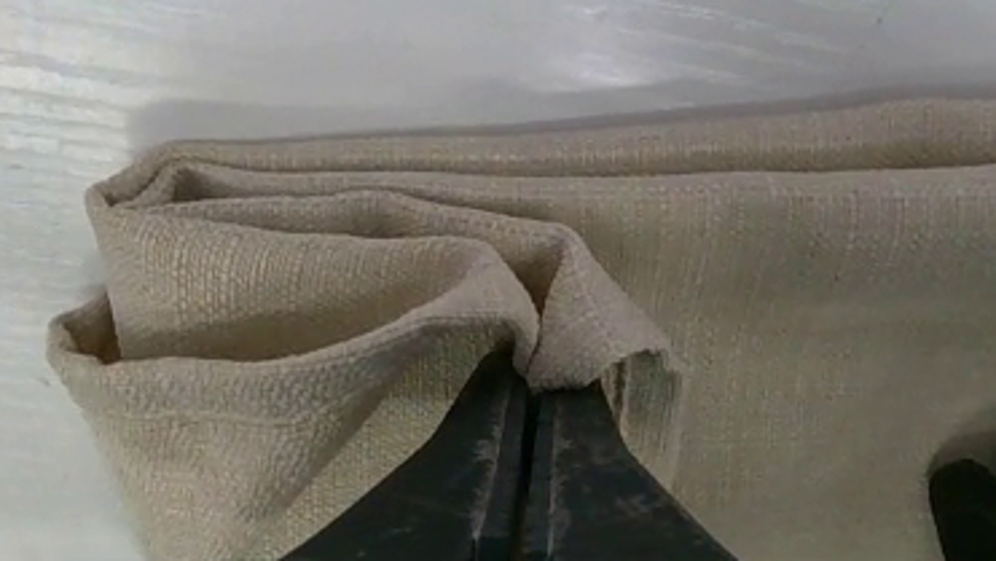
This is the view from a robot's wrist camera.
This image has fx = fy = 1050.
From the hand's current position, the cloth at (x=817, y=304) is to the right.
